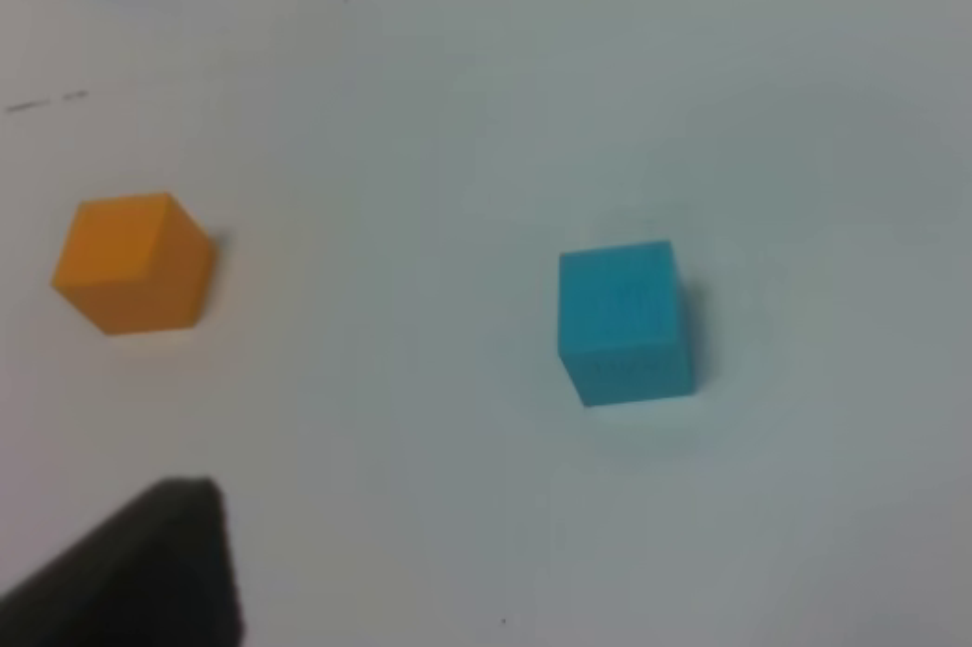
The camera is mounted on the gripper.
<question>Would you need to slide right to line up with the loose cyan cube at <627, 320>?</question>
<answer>Yes.</answer>
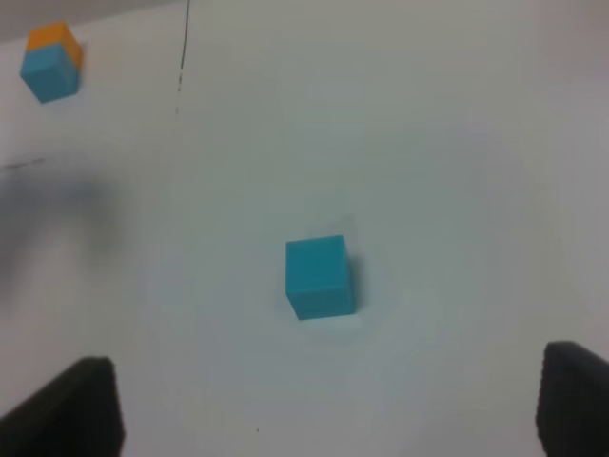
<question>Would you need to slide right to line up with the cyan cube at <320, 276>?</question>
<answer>Yes.</answer>
